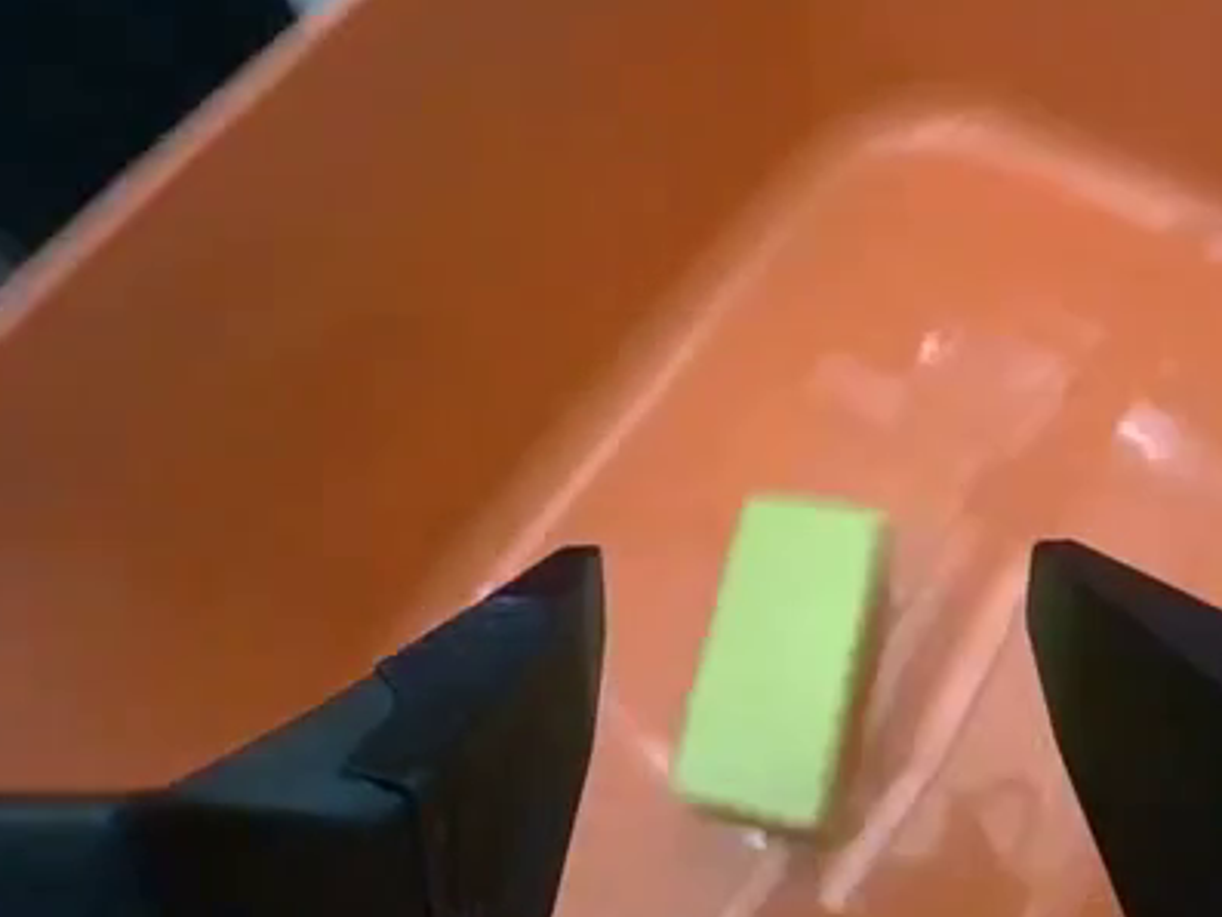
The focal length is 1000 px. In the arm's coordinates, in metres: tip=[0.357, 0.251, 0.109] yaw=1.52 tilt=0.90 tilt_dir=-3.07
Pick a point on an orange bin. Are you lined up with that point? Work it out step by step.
Orange bin: at (1029, 204)
Going straight down, the gripper lands at: (862, 798)
Offset right in the picture ≈ 0.055 m
Offset up in the picture ≈ 0.146 m
Picture right, in the arm's axes = (cos(yaw), sin(yaw)) = (cos(1.52), sin(1.52)) = (0.051, 0.999)
Picture up, in the arm's axes = (-sin(yaw), cos(yaw)) = (-0.999, 0.051)
Move = offset right * picture right + offset up * picture up = 0.055 * (0.051, 0.999) + 0.146 * (-0.999, 0.051) = (-0.143, 0.062) m
New position = tip + move = (0.357, 0.251) + (-0.143, 0.062) = (0.214, 0.313) m
Length of the move = sqrt((-0.143)^2 + 0.062^2) = 0.156 m
Lined up (within 0.02 m)? 0.156 >= 0.02, so no
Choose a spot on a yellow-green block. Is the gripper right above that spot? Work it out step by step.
Yellow-green block: at (783, 666)
Going straight down, the gripper lands at: (862, 798)
Offset right in the picture ≈ -0.013 m
Offset up in the picture ≈ 0.020 m
Picture right, in the arm's axes = (cos(yaw), sin(yaw)) = (cos(1.52), sin(1.52)) = (0.051, 0.999)
Picture up, in the arm's axes = (-sin(yaw), cos(yaw)) = (-0.999, 0.051)
Move = offset right * picture right + offset up * picture up = -0.013 * (0.051, 0.999) + 0.020 * (-0.999, 0.051) = (-0.021, -0.012) m
New position = tip + move = (0.357, 0.251) + (-0.021, -0.012) = (0.336, 0.239) m
Length of the move = sqrt((-0.021)^2 + (-0.012)^2) = 0.024 m
Lined up (within 0.02 m)? 0.024 >= 0.02, so no
